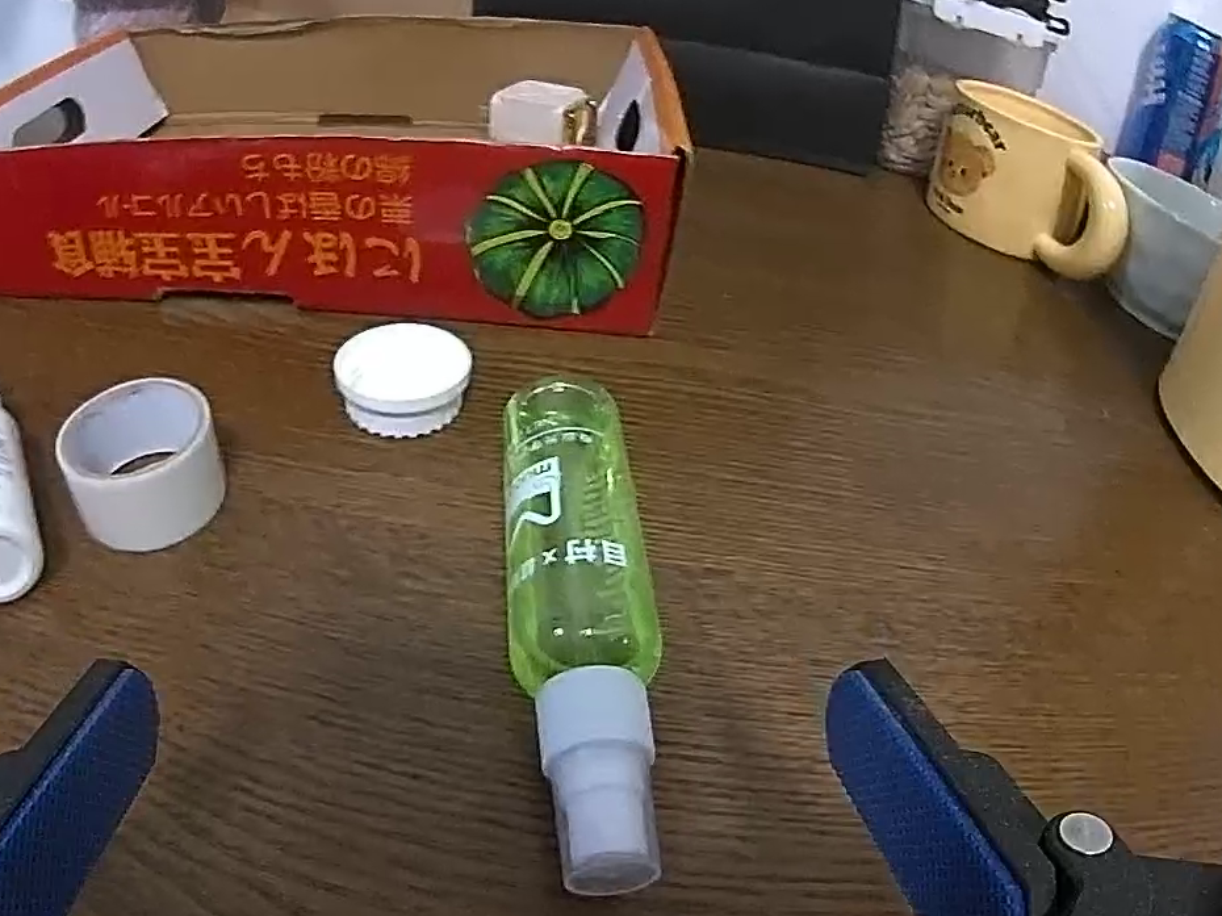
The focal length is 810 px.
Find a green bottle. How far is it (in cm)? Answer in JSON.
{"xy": [582, 617], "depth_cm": 15.3}
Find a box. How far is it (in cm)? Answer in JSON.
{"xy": [319, 166], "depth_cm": 25.0}
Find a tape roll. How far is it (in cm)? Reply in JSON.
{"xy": [166, 480], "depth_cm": 18.8}
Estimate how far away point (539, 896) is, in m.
0.134
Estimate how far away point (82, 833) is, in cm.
7.8
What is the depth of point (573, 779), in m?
0.132
